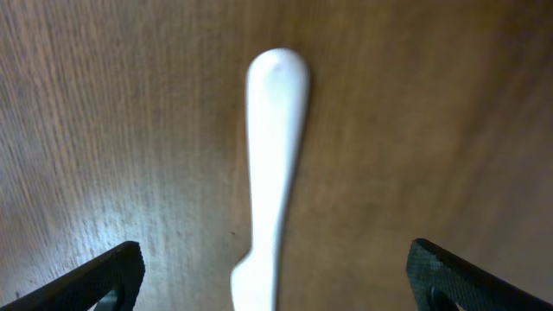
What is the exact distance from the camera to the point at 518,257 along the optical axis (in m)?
0.151

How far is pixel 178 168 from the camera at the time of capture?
0.123 metres

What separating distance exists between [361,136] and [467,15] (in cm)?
5.9

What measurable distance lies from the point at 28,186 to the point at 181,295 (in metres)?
0.090

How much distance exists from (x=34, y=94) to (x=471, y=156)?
18.6 cm

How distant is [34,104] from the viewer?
0.110 meters

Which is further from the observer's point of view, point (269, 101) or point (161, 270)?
point (161, 270)

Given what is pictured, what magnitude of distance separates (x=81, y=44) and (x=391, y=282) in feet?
0.602

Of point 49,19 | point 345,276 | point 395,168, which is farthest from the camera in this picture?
point 345,276

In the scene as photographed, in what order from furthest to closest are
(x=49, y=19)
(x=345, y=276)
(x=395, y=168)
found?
(x=345, y=276)
(x=395, y=168)
(x=49, y=19)

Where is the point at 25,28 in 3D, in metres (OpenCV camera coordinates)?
(-0.090, -0.046, 0.100)

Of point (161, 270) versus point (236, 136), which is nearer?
point (236, 136)

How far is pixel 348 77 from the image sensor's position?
0.111 metres

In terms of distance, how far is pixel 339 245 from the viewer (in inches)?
5.62

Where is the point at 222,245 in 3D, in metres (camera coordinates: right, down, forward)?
(-0.027, 0.045, 0.140)

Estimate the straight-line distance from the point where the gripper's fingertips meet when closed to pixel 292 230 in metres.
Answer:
0.043

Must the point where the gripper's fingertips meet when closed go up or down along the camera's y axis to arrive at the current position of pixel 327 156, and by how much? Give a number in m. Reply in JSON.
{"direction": "up", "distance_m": 0.034}

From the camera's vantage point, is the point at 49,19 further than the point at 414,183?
No

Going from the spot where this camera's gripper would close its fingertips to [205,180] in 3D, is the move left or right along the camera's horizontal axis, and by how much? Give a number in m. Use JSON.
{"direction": "left", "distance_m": 0.031}

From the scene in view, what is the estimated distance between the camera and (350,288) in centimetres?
15.5

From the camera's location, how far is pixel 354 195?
13.2 cm

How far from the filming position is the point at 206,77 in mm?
109

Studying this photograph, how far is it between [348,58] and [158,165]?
0.298 ft

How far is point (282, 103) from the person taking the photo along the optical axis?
4.39 inches

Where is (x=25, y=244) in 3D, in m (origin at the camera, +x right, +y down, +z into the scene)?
(-0.122, 0.043, 0.135)

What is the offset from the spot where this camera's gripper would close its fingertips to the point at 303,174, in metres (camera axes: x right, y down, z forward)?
(0.013, -0.025, 0.031)
